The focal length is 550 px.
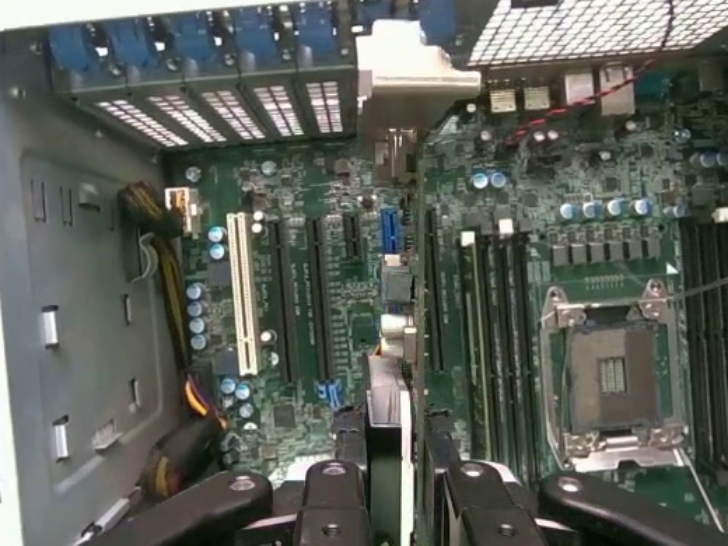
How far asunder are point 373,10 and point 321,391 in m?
0.187

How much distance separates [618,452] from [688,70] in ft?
0.677

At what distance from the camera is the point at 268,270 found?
0.301 metres

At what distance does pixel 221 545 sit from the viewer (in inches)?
3.64

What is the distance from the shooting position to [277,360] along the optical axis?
0.989 ft

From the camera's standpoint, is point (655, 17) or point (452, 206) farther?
point (452, 206)

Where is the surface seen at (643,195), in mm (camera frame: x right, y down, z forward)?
(154, -43, 302)

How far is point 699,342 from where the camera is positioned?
30.1 centimetres

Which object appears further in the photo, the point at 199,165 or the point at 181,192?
the point at 199,165

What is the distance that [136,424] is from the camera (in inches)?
9.66

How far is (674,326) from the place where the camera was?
0.994 ft

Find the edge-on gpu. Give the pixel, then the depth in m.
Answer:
(387,387), 0.146 m

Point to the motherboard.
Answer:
(587, 219)

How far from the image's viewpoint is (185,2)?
0.151 metres

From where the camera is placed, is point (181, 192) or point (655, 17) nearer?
point (655, 17)

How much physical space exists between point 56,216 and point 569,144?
251mm

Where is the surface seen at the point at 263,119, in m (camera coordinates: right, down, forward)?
(-0.046, -0.070, 0.252)

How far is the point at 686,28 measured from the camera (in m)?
0.236

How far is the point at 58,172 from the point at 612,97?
0.251 m
